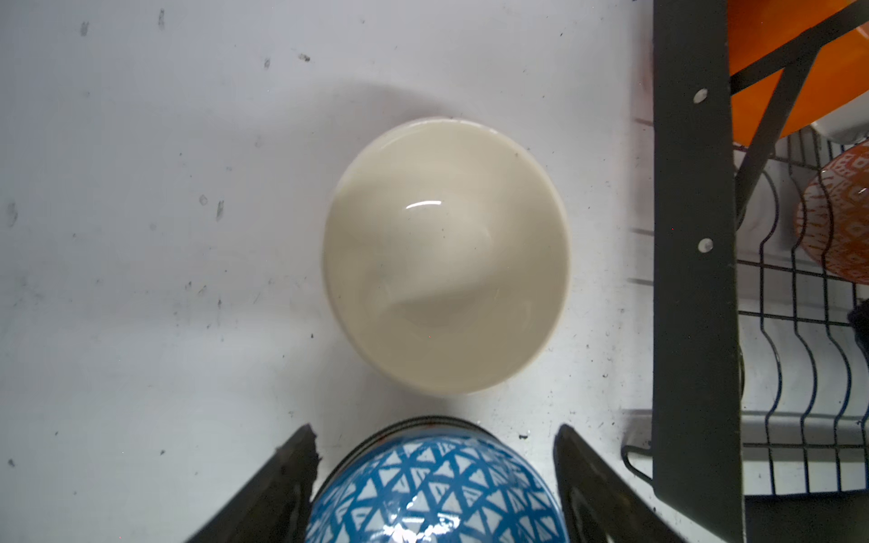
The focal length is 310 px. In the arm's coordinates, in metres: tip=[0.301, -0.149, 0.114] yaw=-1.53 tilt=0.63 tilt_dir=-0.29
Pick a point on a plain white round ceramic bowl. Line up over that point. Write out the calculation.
Plain white round ceramic bowl: at (448, 245)
Where the gripper would land: (391, 372)
Offset right in the picture ≈ 0.032 m
Offset up in the picture ≈ 0.074 m
Picture right, in the arm's axes = (cos(yaw), sin(yaw)) = (cos(-1.53), sin(-1.53)) = (0.041, -0.999)
Picture up, in the arm's axes = (-sin(yaw), cos(yaw)) = (0.999, 0.041)
Move = offset right × picture right + offset up × picture up = 0.032 × (0.041, -0.999) + 0.074 × (0.999, 0.041) = (0.075, -0.029) m
Target = tip + move = (0.301, -0.149) + (0.075, -0.029) = (0.376, -0.178) m
Distance to move = √(0.075² + (-0.029)²) = 0.080 m
Lined up already (within 0.02 m)? 0.080 ≥ 0.02, so no
